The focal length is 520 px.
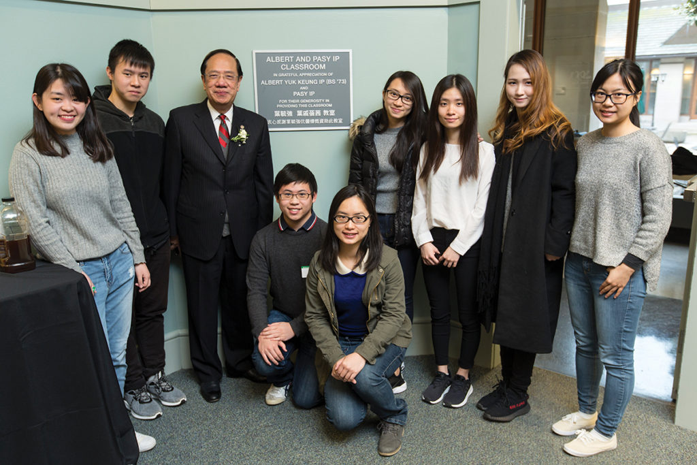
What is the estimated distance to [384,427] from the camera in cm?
225

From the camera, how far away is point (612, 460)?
2.10 meters

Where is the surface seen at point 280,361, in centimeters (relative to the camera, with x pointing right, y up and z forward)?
(-32, -61, 243)

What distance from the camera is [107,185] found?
2.02m

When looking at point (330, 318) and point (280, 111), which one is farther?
point (280, 111)

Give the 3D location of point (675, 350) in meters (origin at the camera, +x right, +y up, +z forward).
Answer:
(2.02, -0.73, 3.21)

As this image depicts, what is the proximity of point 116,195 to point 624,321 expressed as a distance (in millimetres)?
2057

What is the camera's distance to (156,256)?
2.46 metres

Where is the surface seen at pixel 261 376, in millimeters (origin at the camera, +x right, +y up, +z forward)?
(-473, -776, 2801)

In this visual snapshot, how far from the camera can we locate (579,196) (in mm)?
2041

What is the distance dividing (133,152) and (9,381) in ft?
3.55

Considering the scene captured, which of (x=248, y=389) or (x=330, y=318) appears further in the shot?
(x=248, y=389)

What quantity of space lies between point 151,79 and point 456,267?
5.75ft

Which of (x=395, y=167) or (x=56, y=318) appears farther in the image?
(x=395, y=167)

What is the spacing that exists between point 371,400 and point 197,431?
0.83 m

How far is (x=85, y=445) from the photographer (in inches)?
69.2

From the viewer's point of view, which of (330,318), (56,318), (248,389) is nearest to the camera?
(56,318)

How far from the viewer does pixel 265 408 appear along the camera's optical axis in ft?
8.36

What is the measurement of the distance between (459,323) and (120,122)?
207 centimetres

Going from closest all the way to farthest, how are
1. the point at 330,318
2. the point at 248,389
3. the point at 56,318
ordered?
the point at 56,318
the point at 330,318
the point at 248,389

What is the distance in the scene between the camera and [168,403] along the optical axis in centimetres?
258

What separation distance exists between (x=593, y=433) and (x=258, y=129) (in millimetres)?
2033

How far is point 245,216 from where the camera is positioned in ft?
8.39
